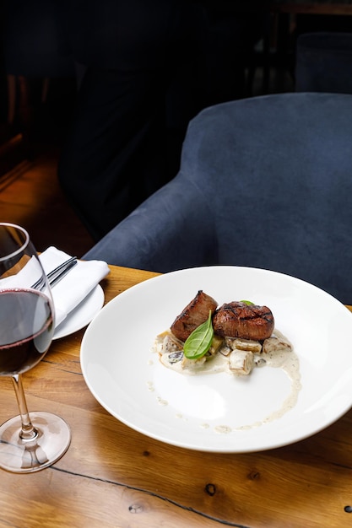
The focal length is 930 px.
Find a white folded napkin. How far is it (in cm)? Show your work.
Position in the image: (72, 281)
Endpoints: (57, 325), (78, 261)
Size in the image = sqrt((78 - 57)^2 + (325 - 261)^2) = 67 px
Actual size ≈ 7.9 cm
Depth = focal length * actual size / size in the image = 930 * 7.9 / 67 = 109.7 cm
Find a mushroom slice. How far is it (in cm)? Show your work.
Position in the image: (244, 344)
Endpoints: (224, 341), (261, 347)
Size in the image = sqrt((261 - 224)^2 + (347 - 341)^2) = 37 px
Actual size ≈ 3.8 cm
Depth = focal length * actual size / size in the image = 930 * 3.8 / 37 = 95.5 cm
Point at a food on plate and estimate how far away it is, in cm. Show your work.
Position in the image: (221, 337)
Endpoints: (155, 339), (285, 337)
Size in the image = sqrt((285 - 155)^2 + (339 - 337)^2) = 130 px
Actual size ≈ 13.3 cm
Depth = focal length * actual size / size in the image = 930 * 13.3 / 130 = 95.1 cm
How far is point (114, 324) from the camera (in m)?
0.991
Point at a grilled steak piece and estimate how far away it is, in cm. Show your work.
Position in the image: (243, 321)
Endpoints: (213, 319), (273, 324)
Size in the image = sqrt((273 - 213)^2 + (324 - 319)^2) = 60 px
Actual size ≈ 6.2 cm
Depth = focal length * actual size / size in the image = 930 * 6.2 / 60 = 96.1 cm
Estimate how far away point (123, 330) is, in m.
0.991
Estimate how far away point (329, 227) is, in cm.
145.6
